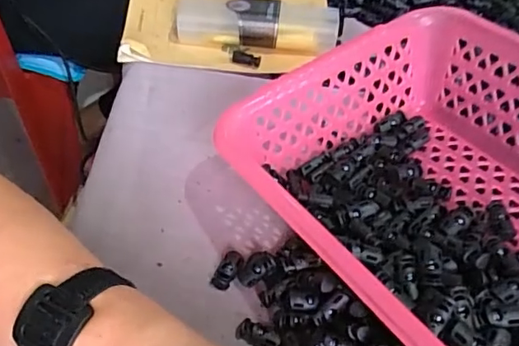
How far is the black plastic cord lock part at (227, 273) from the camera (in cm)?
36.9
